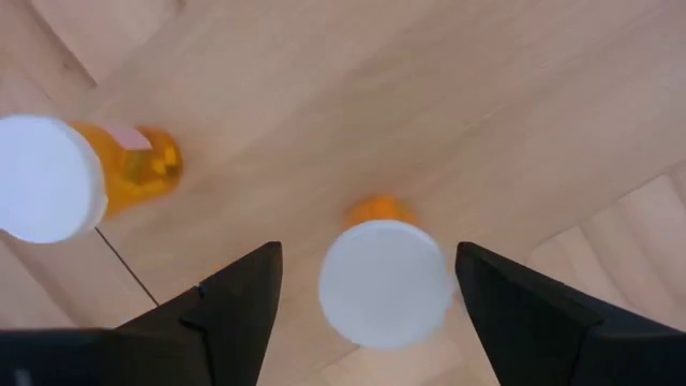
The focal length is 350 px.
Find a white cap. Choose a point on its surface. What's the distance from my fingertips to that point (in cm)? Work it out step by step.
Where the fingertips would meet: pixel (374, 254), depth: about 10.9 cm
White cap: pixel (54, 197), depth: about 12.0 cm
Forward = object depth - fingertip depth = 12.0 - 10.9 = 1.1 cm
Right of the fingertips: about -11.0 cm
Down from the fingertips: about -1.7 cm
Distance = sqrt(forward^2 + right^2 + down^2) = sqrt(1.1^2 + (-11.0)^2 + (-1.7)^2) = 11.2 cm
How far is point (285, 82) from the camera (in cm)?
17.1
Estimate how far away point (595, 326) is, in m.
0.059
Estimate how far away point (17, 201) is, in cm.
12.1
